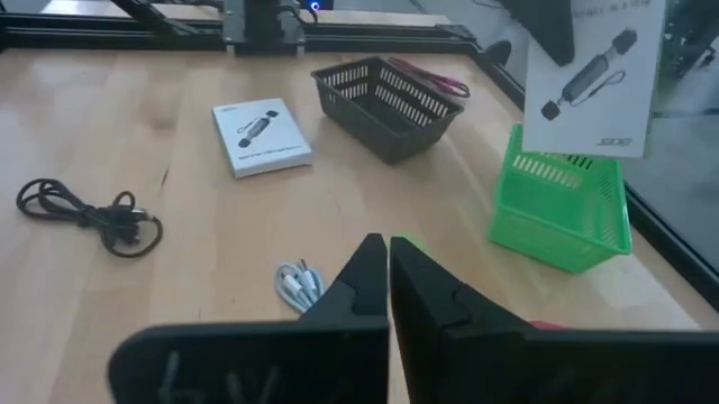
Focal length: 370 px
Would pushing the white card at (592, 76) toward the gripper mean moving it leftward in the camera's view?
(a) no
(b) yes
-> (b) yes
Suppose someone pokes the green basket at (558, 210) so it slides right in the picture; does it go toward the centre or away from the centre of the frame?
(a) away from the centre
(b) toward the centre
-> (a) away from the centre
Suppose the white card at (592, 76) stays put and the gripper edges left from the camera's view. Does the gap between them shrink?
(a) no
(b) yes
-> (a) no
Of left or right, which half of the picture contains the green basket at (558, 210)?
(a) right
(b) left
-> (a) right
